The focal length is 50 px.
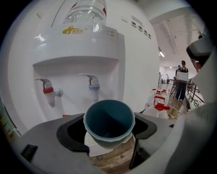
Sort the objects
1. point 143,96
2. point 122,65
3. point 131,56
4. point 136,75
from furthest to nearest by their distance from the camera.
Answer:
point 143,96, point 136,75, point 131,56, point 122,65

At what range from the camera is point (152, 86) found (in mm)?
777

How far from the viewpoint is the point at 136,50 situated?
0.488m

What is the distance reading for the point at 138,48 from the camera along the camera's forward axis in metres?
0.498

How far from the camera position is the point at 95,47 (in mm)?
99

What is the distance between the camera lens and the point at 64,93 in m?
0.123

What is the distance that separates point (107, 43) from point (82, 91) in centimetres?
15.1

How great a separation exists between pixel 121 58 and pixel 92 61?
8.0 centimetres

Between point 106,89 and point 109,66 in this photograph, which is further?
point 106,89

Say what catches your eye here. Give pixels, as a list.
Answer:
- red-collared tap (48, 91)
- blue-collared tap (94, 85)
- white plastic water dispenser (78, 51)
- teal plastic cup (109, 123)
- white drip grille (89, 144)

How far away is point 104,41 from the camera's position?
0.336ft

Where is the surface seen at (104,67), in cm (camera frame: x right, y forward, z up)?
(-1.2, 14.1, 5.8)

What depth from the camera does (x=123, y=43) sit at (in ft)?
0.410

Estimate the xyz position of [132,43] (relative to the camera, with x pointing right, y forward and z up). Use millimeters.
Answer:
(269, 448, 502)

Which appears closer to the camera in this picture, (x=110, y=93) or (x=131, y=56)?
(x=110, y=93)

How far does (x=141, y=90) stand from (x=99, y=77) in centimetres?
70.7

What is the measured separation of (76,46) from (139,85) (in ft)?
2.314

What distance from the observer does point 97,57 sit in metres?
0.111
